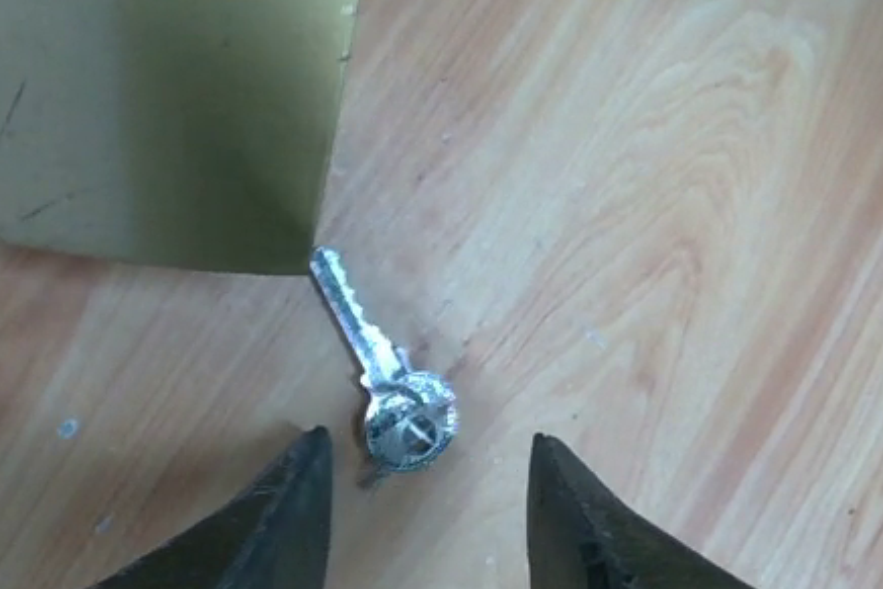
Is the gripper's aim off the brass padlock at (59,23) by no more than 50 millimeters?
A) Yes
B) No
B)
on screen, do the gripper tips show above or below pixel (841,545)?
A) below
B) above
B)
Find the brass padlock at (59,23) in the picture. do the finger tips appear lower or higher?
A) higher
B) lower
B)
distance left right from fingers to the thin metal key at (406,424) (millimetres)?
4 millimeters left
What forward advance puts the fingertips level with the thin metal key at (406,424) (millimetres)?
10 millimeters
